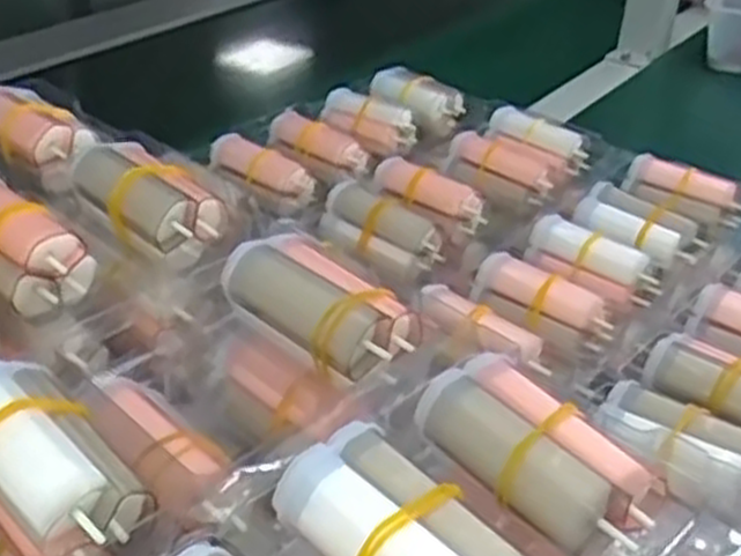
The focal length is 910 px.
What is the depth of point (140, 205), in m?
0.350
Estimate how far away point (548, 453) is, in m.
0.245
